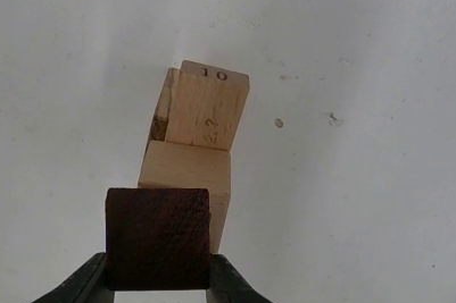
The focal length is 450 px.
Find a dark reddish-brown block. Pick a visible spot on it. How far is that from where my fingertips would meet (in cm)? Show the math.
Where the fingertips would meet: at (158, 262), depth ≈ 14.9 cm
Dark reddish-brown block: at (158, 242), depth ≈ 12.4 cm
Ahead = object depth − fingertip depth = 12.4 − 14.9 = -2.5 cm
Right of the fingertips ≈ 0.1 cm
Down from the fingertips ≈ -0.8 cm
Distance = √(ahead² + right² + down²) = √((-2.5)² + 0.1² + (-0.8)²) = 2.6 cm
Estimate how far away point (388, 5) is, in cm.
19.3
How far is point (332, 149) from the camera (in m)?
0.237
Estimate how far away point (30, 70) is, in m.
0.227
